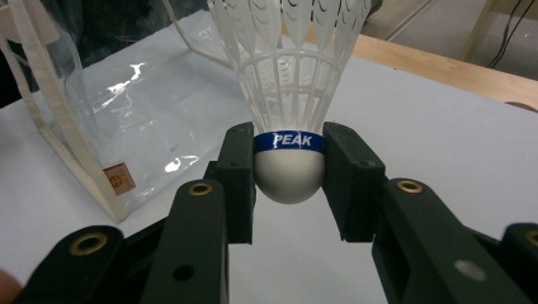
**Which side of the small brown tag at <118, 179> is the shuttlecock not on, left or right?**
left

**For a person standing where the camera is and facing the same way, which hand, right or left, is nearer to the small brown tag at <118, 179>?**
left

**A time-of-flight sensor at the camera times light round trips. Which gives the shorter round trip: the shuttlecock or the small brown tag at <118, 179>?**
the shuttlecock

**If the camera fired its flash, would the shuttlecock catch more of that light than the small brown tag at <118, 179>?**
yes

